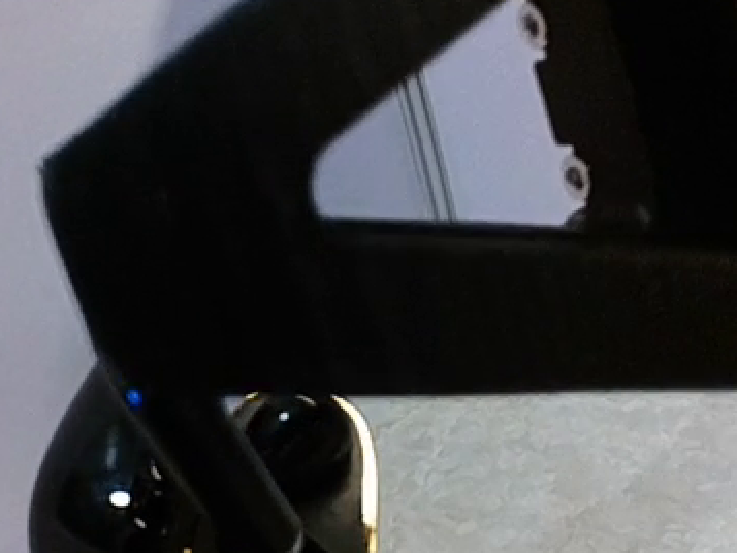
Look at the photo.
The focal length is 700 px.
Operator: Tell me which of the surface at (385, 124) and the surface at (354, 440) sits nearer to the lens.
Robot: surface at (354, 440)
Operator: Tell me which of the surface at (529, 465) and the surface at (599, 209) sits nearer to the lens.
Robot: surface at (599, 209)
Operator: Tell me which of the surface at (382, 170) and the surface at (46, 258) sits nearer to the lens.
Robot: surface at (46, 258)
